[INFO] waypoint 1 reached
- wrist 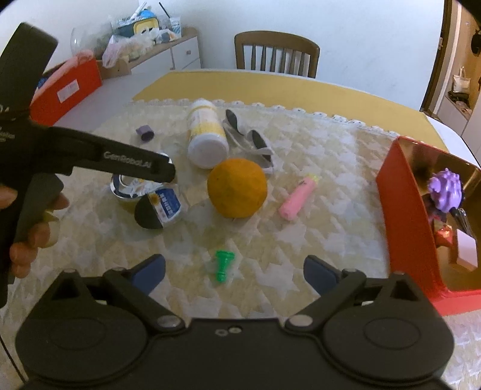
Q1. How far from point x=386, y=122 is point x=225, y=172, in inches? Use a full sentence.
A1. Measured in 3D, the distance from point x=225, y=172 to point x=386, y=122 is 13.5 inches.

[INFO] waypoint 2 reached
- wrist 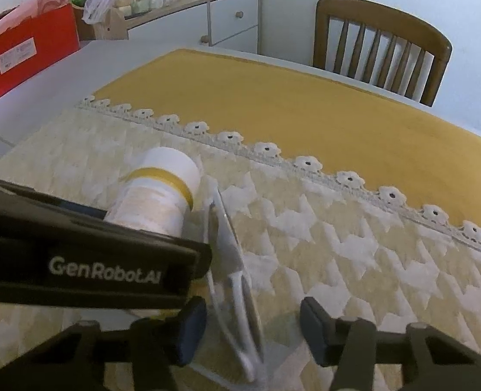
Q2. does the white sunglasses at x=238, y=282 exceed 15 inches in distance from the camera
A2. No

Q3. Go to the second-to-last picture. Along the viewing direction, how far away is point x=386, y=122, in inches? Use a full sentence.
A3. Measured from the camera, point x=386, y=122 is 12.7 inches away.

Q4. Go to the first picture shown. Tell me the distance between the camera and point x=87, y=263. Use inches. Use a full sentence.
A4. The z-distance from the camera to point x=87, y=263 is 7.2 inches.

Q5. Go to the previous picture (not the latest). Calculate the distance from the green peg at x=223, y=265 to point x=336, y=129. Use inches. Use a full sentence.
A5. In the real scene, the green peg at x=223, y=265 and point x=336, y=129 are separated by 10.4 inches, point to point.

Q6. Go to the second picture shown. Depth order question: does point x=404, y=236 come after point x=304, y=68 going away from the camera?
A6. No

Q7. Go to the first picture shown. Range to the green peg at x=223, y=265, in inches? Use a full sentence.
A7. In camera coordinates, the green peg at x=223, y=265 has a depth of 6.8 inches.

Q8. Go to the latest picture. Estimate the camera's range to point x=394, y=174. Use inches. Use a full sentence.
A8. As far as I can tell, point x=394, y=174 is 9.3 inches from the camera.

